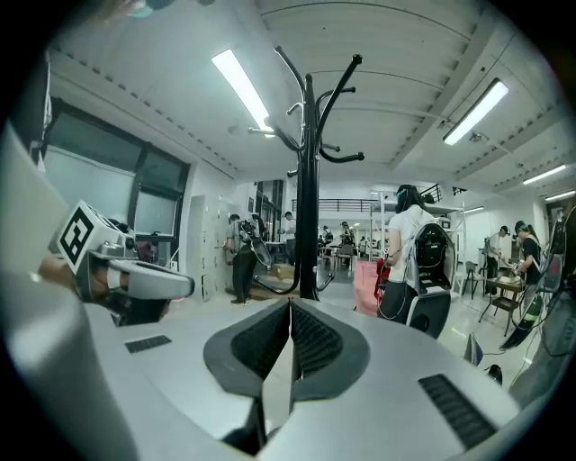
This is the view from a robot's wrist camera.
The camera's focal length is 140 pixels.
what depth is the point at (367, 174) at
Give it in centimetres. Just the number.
266
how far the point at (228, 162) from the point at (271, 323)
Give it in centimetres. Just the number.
356
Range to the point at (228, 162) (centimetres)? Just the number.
288
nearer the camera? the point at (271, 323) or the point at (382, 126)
point at (271, 323)
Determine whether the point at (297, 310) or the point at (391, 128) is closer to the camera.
point at (297, 310)
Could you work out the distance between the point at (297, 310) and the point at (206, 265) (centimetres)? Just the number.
256
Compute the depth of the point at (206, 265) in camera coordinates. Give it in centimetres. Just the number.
213
